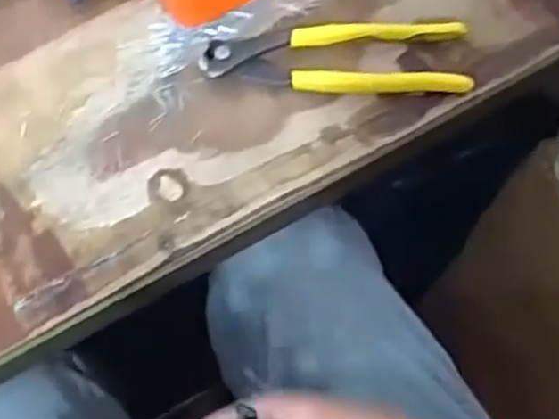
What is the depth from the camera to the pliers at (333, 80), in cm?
44.7
